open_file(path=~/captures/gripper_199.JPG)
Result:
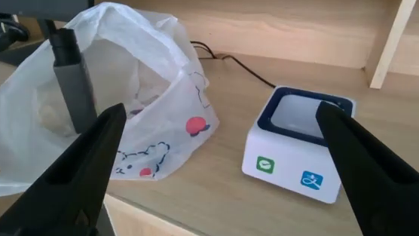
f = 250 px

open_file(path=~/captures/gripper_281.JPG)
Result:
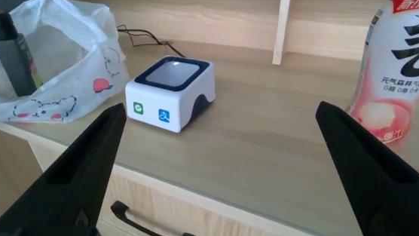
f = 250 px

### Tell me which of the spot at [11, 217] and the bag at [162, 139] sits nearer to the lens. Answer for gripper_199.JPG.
The spot at [11, 217] is the nearer one.

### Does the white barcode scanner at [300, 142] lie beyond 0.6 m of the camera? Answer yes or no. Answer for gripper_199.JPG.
No.

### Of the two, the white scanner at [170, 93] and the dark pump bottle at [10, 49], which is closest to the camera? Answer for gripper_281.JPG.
It looks like the white scanner is nearer.

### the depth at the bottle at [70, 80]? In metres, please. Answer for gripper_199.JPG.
Estimated at 0.313 m.

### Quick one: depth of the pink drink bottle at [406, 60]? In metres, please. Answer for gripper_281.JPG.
That's 0.217 m.

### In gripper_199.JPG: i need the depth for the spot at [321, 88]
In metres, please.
It's roughly 0.484 m from the lens.

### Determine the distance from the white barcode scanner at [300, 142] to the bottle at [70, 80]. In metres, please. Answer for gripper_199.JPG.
I get 0.286 m.

